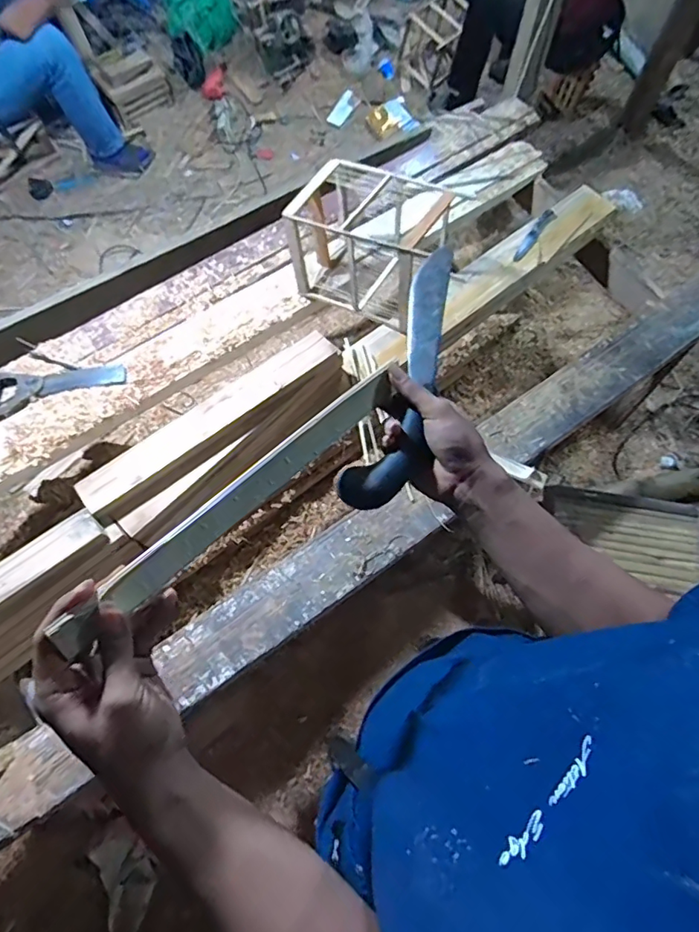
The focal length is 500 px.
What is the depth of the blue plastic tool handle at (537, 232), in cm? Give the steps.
Edge pixels: (553, 210), (513, 260)
Real span ≈ 16.7 cm
Span in pixels = √((553 − 513)² + (260 − 210)²) = 64 px
Distance from the camera = focal length × real span ÷ span in pixels = 500 × 16.7 ÷ 64 = 130.5 cm
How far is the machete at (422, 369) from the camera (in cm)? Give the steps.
Edge pixels: (452, 251), (352, 507)
Real span ≈ 28.8 cm
Span in pixels = √((452 − 352)² + (507 − 251)²) = 275 px
Distance from the camera = focal length × real span ÷ span in pixels = 500 × 28.8 ÷ 275 = 52.4 cm
